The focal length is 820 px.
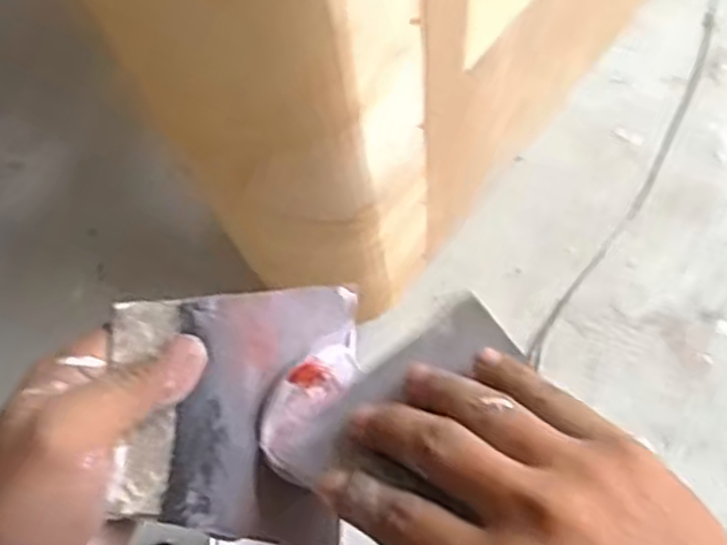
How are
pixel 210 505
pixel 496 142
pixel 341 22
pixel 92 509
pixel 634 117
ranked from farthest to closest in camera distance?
pixel 634 117
pixel 496 142
pixel 341 22
pixel 210 505
pixel 92 509

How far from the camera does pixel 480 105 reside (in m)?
1.143

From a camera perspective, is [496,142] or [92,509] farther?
[496,142]

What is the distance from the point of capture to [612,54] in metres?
1.495

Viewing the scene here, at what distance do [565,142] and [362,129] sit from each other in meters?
0.705

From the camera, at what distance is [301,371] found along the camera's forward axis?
1.125ft

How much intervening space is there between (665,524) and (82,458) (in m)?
0.197

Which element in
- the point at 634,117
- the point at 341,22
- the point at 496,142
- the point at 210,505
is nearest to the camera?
the point at 210,505

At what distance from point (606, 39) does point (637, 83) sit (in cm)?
10.5

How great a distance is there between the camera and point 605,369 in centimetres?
133.8

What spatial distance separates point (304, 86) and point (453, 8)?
7.53 inches

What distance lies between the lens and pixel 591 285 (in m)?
1.391

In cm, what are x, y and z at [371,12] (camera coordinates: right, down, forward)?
(0.7, -23.0, 73.1)

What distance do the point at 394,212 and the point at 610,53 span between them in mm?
645

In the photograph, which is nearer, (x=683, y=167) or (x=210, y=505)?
(x=210, y=505)

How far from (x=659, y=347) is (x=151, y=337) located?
1.160 meters

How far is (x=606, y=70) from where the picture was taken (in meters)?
1.492

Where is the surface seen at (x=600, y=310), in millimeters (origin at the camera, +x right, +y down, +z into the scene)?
(400, 65, 1374)

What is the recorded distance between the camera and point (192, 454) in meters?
0.337

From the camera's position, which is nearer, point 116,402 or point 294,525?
point 116,402

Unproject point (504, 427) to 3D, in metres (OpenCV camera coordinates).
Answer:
(0.050, 0.055, 0.288)

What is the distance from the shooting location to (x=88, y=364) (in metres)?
0.325

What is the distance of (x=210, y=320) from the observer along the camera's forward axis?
34.2cm
